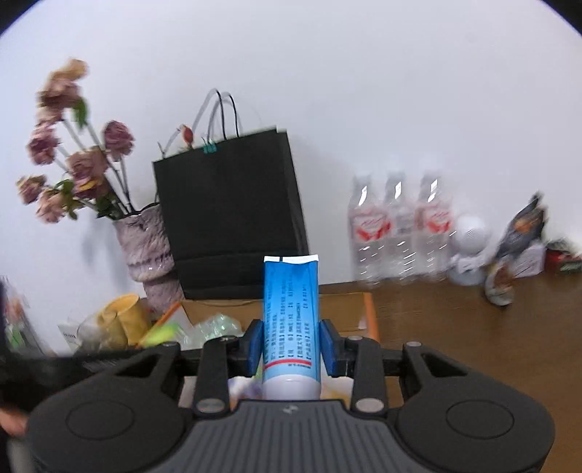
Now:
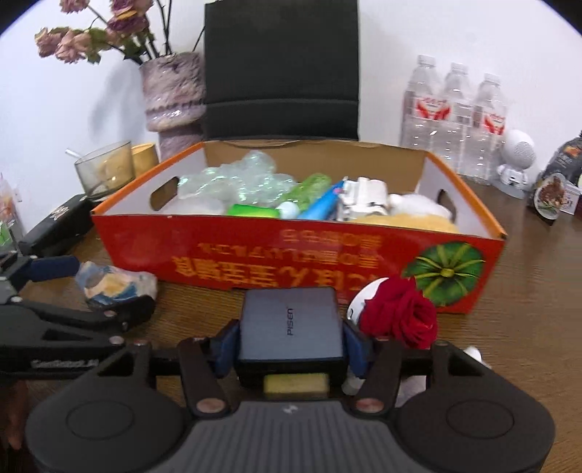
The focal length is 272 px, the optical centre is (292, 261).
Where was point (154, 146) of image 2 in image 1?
[139, 299]
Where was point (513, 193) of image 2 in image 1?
[469, 280]
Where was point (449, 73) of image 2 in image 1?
[386, 182]
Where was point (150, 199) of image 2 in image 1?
hidden
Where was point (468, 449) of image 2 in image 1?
on the gripper
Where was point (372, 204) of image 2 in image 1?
hidden
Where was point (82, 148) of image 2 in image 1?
[78, 276]
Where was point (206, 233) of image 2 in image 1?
hidden
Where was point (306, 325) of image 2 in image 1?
out of view
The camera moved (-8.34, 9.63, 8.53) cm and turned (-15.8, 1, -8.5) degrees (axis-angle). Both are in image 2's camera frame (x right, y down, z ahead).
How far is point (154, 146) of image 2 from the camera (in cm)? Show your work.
Match in image 1: (139, 299)
Lens distortion: too large to triangulate
Estimated depth: about 39.2 cm
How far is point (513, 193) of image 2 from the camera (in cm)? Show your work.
Match in image 1: (469, 280)
Lens distortion: too large to triangulate
Estimated depth: about 38.8 cm
